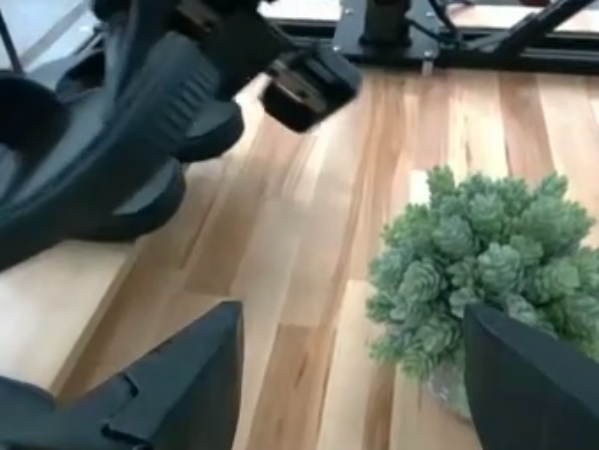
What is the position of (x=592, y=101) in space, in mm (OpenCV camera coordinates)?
(326, -137, 627)

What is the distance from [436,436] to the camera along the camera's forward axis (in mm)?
361

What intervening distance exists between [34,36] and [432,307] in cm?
308.1

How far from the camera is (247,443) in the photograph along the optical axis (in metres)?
0.36

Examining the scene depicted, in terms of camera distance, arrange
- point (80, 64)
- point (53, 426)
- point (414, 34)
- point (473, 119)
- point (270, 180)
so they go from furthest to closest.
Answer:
point (414, 34) > point (473, 119) > point (270, 180) > point (80, 64) > point (53, 426)

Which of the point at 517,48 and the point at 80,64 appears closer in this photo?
the point at 80,64

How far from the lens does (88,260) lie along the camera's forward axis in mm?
425

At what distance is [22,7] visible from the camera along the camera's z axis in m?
3.12

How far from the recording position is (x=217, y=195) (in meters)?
0.54

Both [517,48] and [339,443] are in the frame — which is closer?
[339,443]

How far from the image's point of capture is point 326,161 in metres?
0.57

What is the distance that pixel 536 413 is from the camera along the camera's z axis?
7.5 cm

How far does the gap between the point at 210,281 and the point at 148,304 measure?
0.05 m

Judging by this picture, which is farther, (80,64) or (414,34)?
(414,34)

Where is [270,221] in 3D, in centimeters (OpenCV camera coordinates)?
(-2.6, -0.3, 51.1)

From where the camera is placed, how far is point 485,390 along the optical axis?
0.298 feet

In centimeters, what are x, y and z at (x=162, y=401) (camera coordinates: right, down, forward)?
(-1.6, 2.1, 6.7)

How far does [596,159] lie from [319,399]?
372 mm

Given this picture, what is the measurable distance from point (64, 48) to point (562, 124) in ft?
8.79

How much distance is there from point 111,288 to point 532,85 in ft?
1.69

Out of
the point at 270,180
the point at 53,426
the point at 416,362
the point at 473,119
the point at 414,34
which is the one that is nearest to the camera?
the point at 53,426

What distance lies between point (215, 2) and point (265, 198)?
0.29 meters

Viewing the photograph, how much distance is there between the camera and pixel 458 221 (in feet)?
0.98
